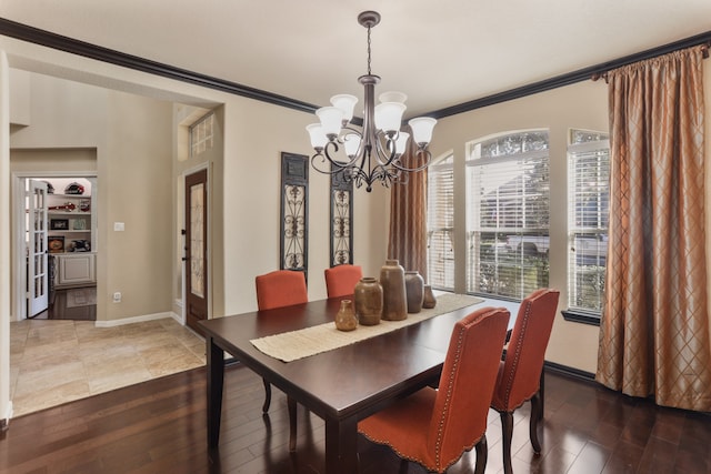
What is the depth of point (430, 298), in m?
2.465
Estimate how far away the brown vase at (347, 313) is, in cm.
192.6
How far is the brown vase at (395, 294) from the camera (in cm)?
213.3
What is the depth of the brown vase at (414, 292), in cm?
231.2
